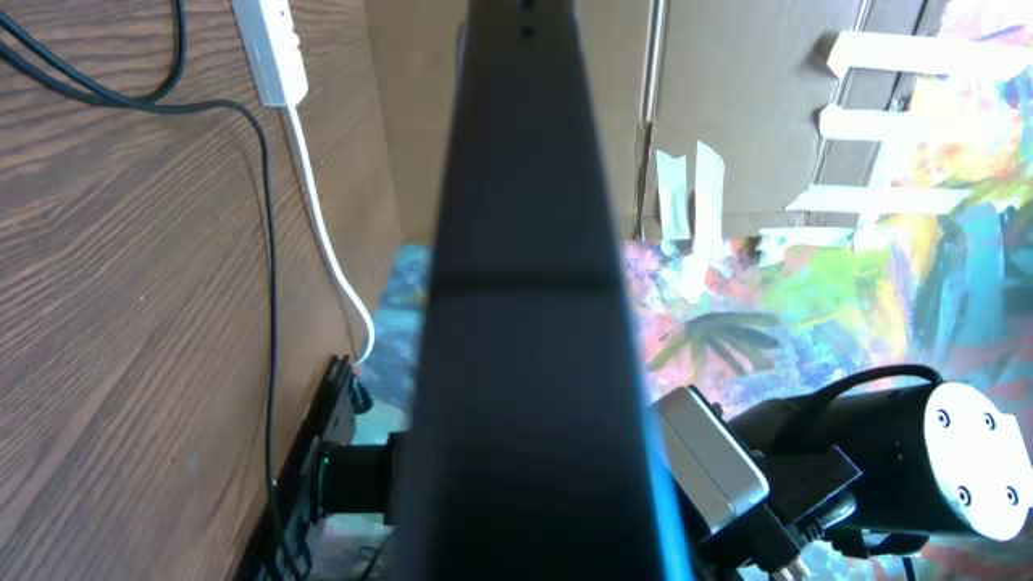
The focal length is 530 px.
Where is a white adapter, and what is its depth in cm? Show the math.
Position in the image: (284, 75)
Endpoints: (247, 58), (298, 43)
Size in pixels = sqrt((298 - 247)^2 + (58 - 43)^2) = 53 px
Real size ≈ 4.7 cm
Distance = focal length * real size / size in pixels = 530 * 4.7 / 53 = 47.0 cm
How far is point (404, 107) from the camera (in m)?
0.843
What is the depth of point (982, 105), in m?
0.865
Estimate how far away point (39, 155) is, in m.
0.243
